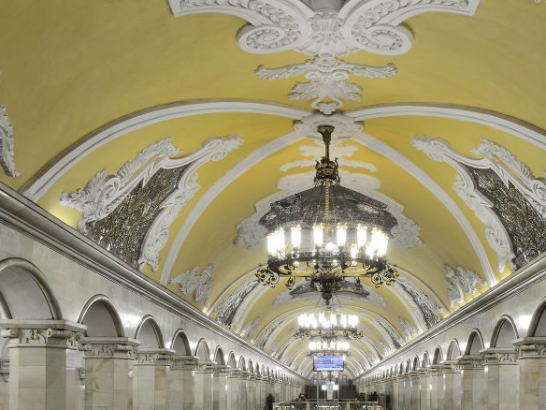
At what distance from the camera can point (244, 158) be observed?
1739 cm

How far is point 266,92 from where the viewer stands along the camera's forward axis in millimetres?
14035

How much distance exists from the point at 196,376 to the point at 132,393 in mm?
8172

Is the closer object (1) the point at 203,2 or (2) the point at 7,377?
(1) the point at 203,2

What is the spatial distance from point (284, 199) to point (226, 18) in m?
10.5

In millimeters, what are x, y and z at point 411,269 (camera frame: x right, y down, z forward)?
(4260, 1964, 27108)

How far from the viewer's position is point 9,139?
1086 centimetres

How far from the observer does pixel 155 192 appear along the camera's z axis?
16.6 meters

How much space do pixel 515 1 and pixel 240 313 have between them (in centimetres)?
2508

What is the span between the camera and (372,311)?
141ft

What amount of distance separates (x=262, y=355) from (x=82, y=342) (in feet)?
90.6

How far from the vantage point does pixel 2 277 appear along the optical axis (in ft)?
41.9

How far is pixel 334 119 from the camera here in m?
15.3

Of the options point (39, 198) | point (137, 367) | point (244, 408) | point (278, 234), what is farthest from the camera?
point (244, 408)

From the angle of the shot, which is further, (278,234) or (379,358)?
(379,358)

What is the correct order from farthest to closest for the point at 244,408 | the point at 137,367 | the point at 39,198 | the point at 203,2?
the point at 244,408 → the point at 137,367 → the point at 39,198 → the point at 203,2

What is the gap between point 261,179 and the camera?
19.1 metres

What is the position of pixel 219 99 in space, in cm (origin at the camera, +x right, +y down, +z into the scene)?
(-84, -166, 1411)

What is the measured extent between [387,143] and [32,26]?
8675 mm

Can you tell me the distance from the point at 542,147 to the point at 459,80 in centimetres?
165

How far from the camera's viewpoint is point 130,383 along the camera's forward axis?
58.0 feet

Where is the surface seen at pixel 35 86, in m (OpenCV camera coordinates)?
(-2.75, -1.37, 10.50)

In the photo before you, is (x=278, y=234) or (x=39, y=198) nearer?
(x=39, y=198)
